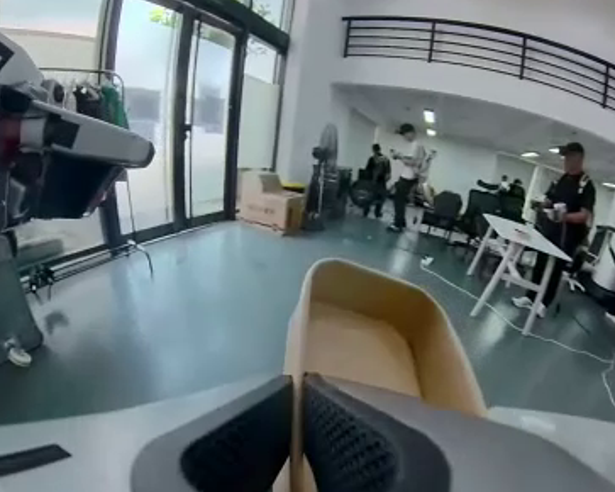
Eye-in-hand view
<question>Is the surface at column 302, row 126 further away from the camera than the surface at column 139, row 377? Reply YES or NO.</question>
<answer>YES</answer>
<question>Please tell me whether the surface at column 456, row 51 or the surface at column 339, row 90 is farther from the camera.</question>
<answer>the surface at column 339, row 90</answer>
<question>depth from camera for the surface at column 312, row 136
I need it in feet. Roughly is fine.</question>
<answer>about 13 ft</answer>
<question>The surface at column 336, row 185 — depth? I need it in feet. Roughly is fine.</question>
<answer>about 13 ft</answer>
<question>distance from camera to the surface at column 375, row 240? I need it in feet. Roughly is fine.</question>
<answer>about 11 ft</answer>
